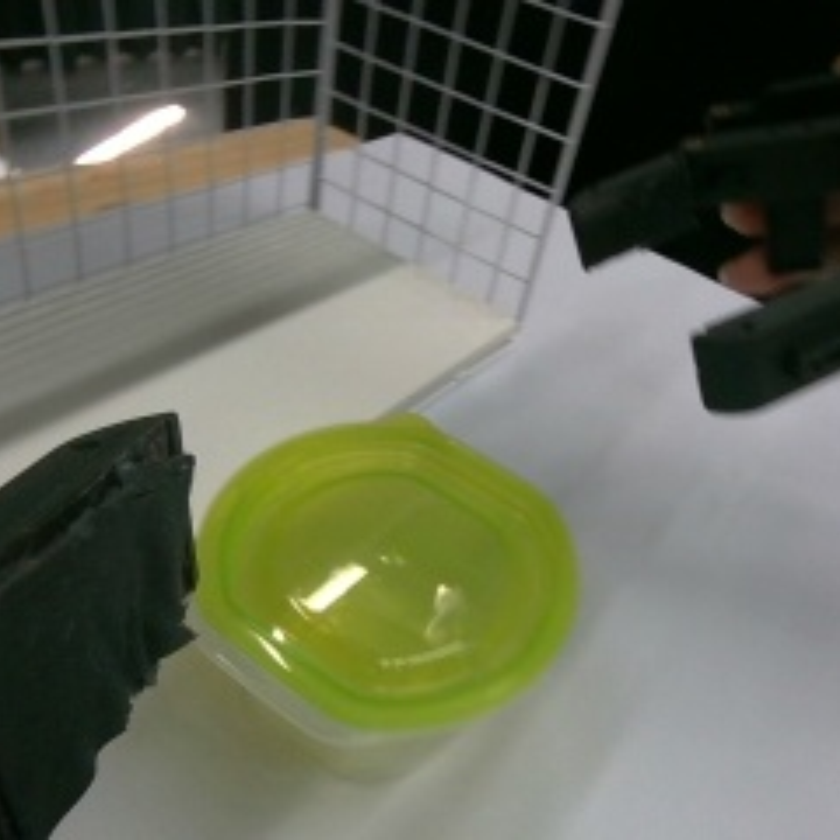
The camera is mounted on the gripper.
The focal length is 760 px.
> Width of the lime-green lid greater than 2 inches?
Yes.
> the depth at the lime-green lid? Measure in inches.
8.4 inches.
